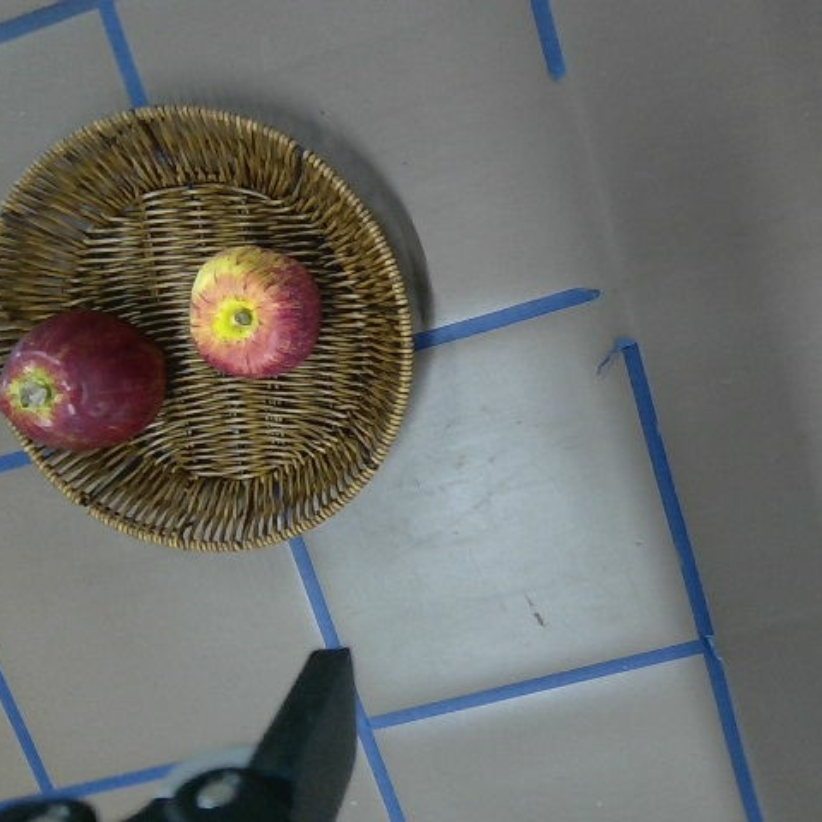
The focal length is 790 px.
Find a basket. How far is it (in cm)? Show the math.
Pixel: (108, 226)
Endpoints: (96, 124), (299, 532)
Apparent span = sqrt((299 - 96)^2 + (532 - 124)^2) = 456 px
Actual span ≈ 24.8 cm
Depth = focal length * actual span / apparent span = 790 * 24.8 / 456 = 43.0 cm
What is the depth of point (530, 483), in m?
0.490
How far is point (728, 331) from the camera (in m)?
0.465
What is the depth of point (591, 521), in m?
0.493
